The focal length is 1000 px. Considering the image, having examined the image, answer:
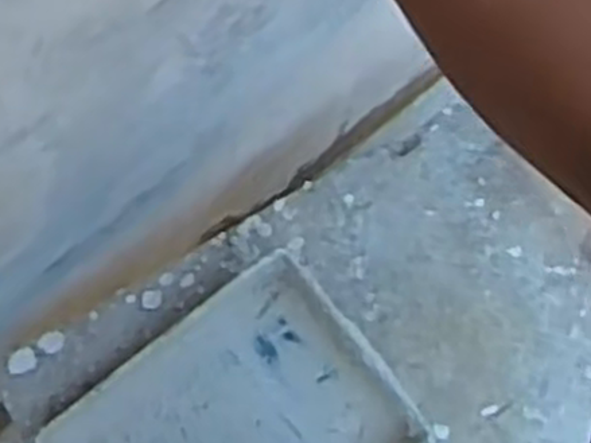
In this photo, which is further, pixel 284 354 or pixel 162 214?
pixel 162 214

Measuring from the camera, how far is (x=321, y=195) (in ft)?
4.051

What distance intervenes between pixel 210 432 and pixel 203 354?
0.296ft

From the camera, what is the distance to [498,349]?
1218 mm

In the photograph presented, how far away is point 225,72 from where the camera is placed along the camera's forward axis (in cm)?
109.4

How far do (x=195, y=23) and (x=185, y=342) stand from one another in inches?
14.89

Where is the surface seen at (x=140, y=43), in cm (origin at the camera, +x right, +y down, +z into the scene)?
(-14.0, -16.0, 90.6)

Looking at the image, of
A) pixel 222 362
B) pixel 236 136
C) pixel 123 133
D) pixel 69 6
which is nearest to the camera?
pixel 69 6

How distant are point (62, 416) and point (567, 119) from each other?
0.880 meters

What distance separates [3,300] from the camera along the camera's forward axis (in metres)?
1.137

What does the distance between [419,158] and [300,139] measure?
32.1 centimetres

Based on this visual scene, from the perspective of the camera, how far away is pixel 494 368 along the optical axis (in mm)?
1214

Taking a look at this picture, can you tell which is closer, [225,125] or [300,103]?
[225,125]

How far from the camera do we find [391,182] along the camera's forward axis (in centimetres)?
125.4

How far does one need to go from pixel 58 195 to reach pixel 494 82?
720 millimetres

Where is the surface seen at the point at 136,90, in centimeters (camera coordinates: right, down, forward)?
(-15.6, -12.8, 98.4)

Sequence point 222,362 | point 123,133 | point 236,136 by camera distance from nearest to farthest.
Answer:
point 123,133 < point 222,362 < point 236,136

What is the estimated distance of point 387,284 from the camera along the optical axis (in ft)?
4.008

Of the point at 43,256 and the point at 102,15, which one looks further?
the point at 43,256

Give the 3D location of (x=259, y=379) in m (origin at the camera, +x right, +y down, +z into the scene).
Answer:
(-0.043, 0.185, 1.163)

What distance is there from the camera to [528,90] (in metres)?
0.376

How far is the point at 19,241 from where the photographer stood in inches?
41.37

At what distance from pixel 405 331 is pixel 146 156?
1.235ft
